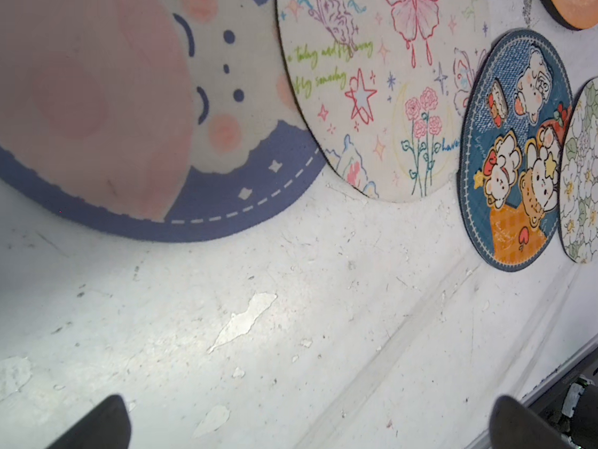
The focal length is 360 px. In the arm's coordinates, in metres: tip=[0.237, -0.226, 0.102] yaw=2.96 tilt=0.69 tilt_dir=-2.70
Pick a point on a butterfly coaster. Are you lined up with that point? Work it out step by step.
Butterfly coaster: at (387, 47)
Spot straight below the gripper: (215, 316)
Offset right in the image ≈ 0.102 m
Offset up in the image ≈ 0.127 m
Image right, in the arm's axes = (cos(yaw), sin(yaw)) = (cos(2.96), sin(2.96)) = (-0.984, 0.181)
Image up, in the arm's axes = (-sin(yaw), cos(yaw)) = (-0.181, -0.984)
Move = offset right × image right + offset up × image up = 0.102 × (-0.984, 0.181) + 0.127 × (-0.181, -0.984) = (-0.123, -0.107) m
Goal = tip + move = (0.237, -0.226) + (-0.123, -0.107) = (0.114, -0.333) m
Distance to move = √((-0.123)² + (-0.107)²) = 0.163 m
Lined up (within 0.02 m)? 0.163 ≥ 0.02, so no
